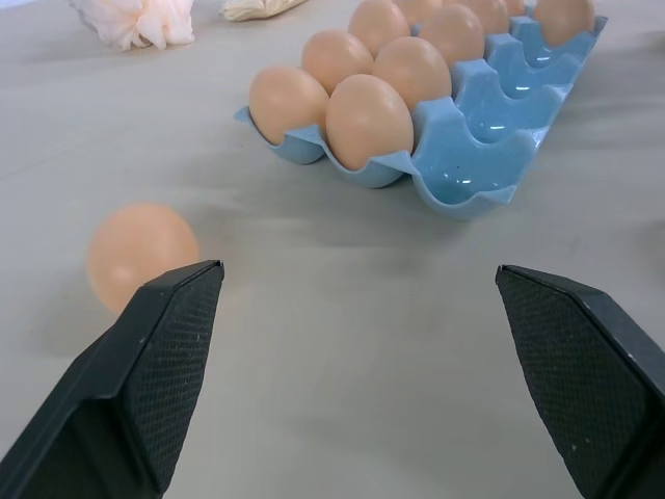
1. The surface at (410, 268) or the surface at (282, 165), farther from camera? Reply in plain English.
Comparing the surface at (410, 268) with the surface at (282, 165), the object at greater depth is the surface at (282, 165).
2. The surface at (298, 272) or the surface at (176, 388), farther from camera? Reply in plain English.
Comparing the surface at (298, 272) with the surface at (176, 388), the object at greater depth is the surface at (298, 272).
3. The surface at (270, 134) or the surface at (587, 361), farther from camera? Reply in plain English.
Comparing the surface at (270, 134) with the surface at (587, 361), the object at greater depth is the surface at (270, 134).
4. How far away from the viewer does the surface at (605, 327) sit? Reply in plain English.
The distance from the camera to the surface at (605, 327) is 6.6 cm.
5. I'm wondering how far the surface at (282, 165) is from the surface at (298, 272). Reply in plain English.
The distance of the surface at (298, 272) from the surface at (282, 165) is about 8.4 cm.
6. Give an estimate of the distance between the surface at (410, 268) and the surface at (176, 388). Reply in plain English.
The surface at (410, 268) and the surface at (176, 388) sit about 11.6 cm from each other.
